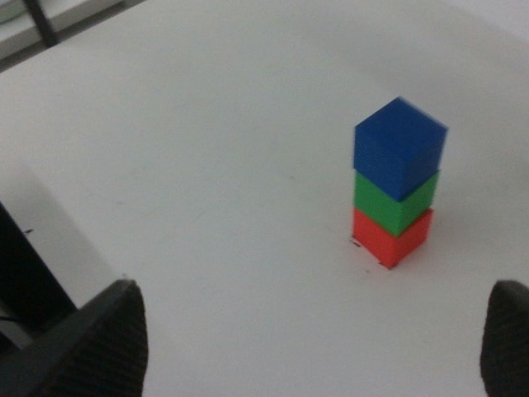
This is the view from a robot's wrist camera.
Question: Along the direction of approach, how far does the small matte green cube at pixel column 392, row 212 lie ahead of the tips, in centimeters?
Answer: about 31.1 cm

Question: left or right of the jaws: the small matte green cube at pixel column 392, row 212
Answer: right

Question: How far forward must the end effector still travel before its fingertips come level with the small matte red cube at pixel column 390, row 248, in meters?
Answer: about 0.335 m

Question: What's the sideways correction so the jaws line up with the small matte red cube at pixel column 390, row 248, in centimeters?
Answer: right 8.4 cm

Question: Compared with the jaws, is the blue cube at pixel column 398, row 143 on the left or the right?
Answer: right

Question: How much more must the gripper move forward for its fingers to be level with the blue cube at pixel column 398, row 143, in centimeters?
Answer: about 28.5 cm

